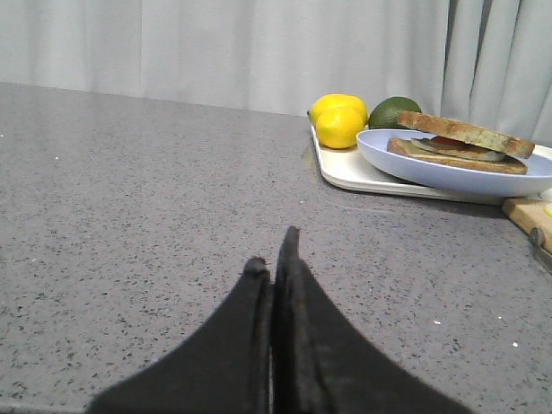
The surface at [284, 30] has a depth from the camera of 0.721 m.
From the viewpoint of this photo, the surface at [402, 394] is 0.064 m away.
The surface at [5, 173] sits 0.405 m from the camera.
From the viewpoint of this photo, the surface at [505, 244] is 0.377 m away.
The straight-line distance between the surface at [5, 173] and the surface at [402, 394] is 0.435 m.
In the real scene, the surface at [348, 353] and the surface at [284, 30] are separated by 0.719 m, point to point.
